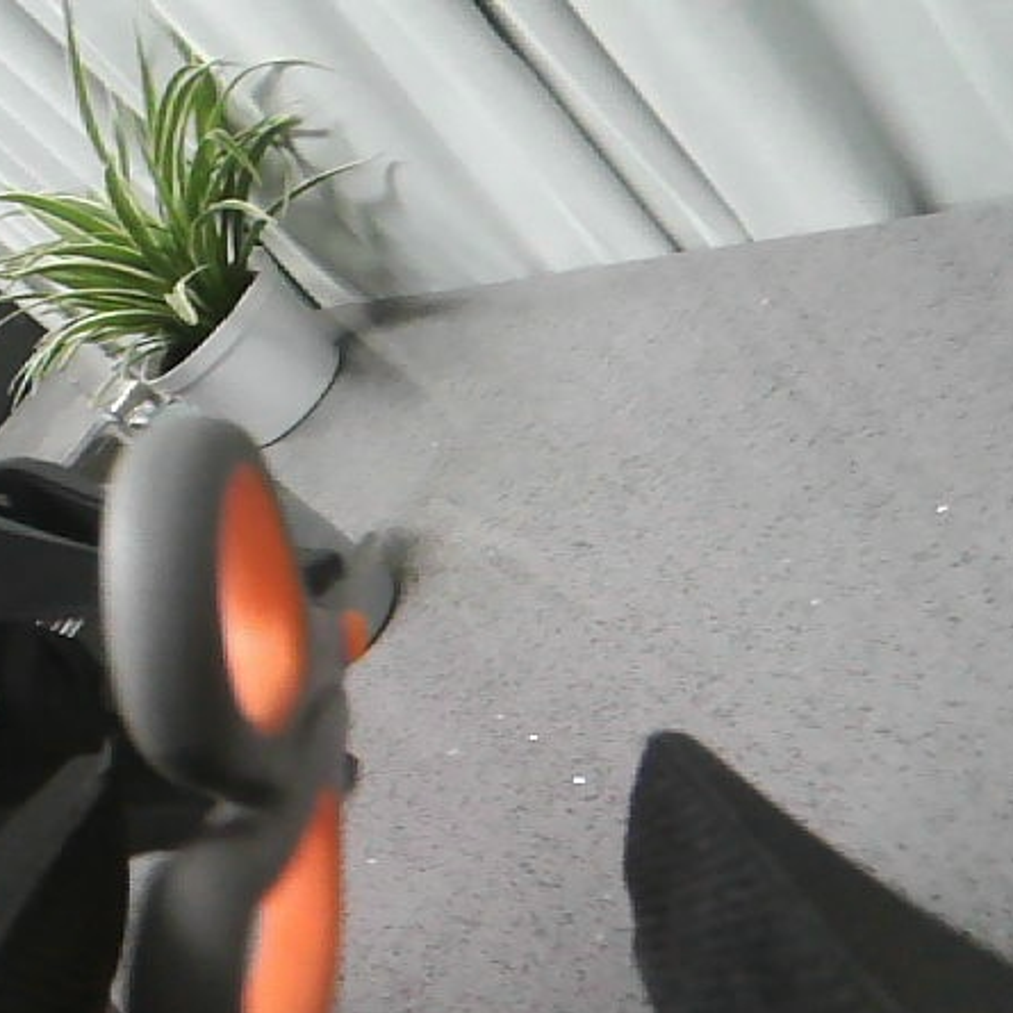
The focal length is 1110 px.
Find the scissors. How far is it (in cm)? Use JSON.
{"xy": [226, 661], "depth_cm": 11.0}
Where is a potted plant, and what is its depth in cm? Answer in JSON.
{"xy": [151, 272], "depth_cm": 108.1}
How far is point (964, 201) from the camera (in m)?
0.643
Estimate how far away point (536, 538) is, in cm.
70.6
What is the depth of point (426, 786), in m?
0.621
